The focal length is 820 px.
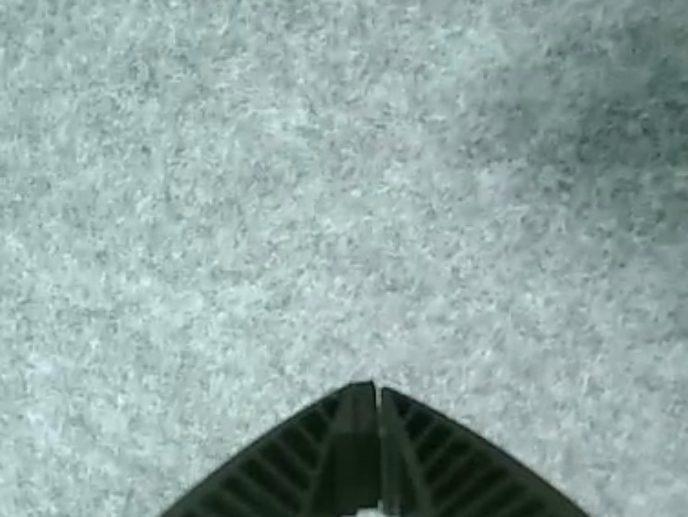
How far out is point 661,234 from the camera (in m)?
0.176

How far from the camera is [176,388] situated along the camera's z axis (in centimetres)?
22.2

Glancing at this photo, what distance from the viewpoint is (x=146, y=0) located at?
0.202 meters

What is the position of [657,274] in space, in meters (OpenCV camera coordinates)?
(0.070, 0.004, 0.178)

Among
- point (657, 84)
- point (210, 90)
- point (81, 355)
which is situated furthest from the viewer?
point (81, 355)

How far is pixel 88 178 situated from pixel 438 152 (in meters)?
0.091

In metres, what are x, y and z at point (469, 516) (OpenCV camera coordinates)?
(0.015, 0.030, 0.096)

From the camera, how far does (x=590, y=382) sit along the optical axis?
0.188 metres

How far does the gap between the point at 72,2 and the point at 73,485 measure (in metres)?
0.128

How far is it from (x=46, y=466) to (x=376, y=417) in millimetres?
150

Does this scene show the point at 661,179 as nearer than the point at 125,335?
Yes

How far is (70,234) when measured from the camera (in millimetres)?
222

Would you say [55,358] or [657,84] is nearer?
[657,84]

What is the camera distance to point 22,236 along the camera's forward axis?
22.6 cm

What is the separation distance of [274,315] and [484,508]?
118 mm

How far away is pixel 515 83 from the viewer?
180 mm

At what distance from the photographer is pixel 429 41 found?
184mm

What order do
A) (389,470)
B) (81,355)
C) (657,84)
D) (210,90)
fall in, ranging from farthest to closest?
(81,355) → (210,90) → (657,84) → (389,470)

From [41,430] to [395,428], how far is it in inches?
6.03

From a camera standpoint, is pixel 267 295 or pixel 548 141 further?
pixel 267 295

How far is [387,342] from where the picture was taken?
0.661ft

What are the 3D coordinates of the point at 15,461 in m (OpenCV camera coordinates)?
(-0.092, 0.057, 0.242)

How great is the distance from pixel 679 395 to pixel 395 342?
6.8 cm
